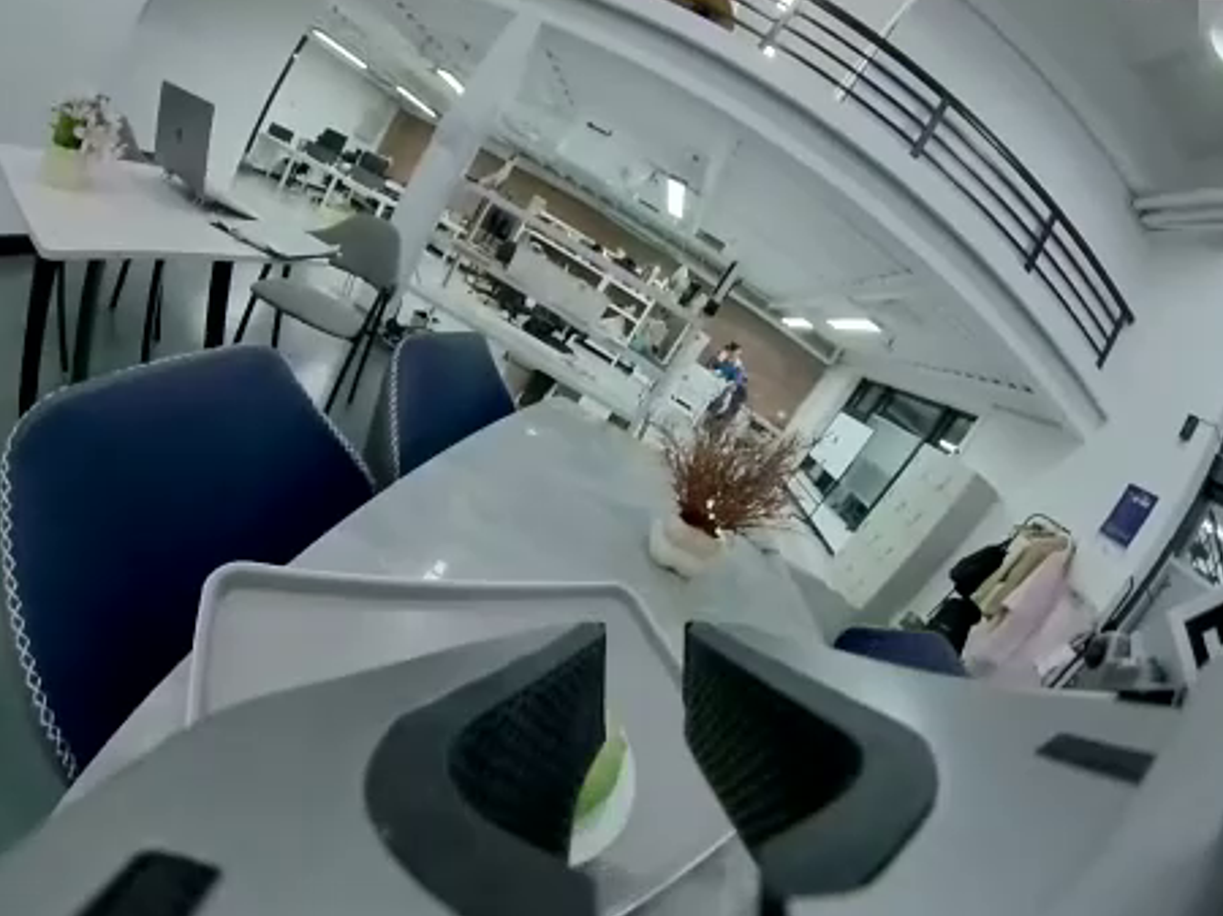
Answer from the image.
<question>Test: the plant seen at column 732, row 474 width greater than 200 mm? Answer in JSON.</question>
<answer>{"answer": false}</answer>
<question>I want to know how far the plant seen at column 732, row 474 is from the camera. I need it in millimeters. No need to be exact. Answer in JSON.</question>
<answer>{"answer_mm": 517}</answer>
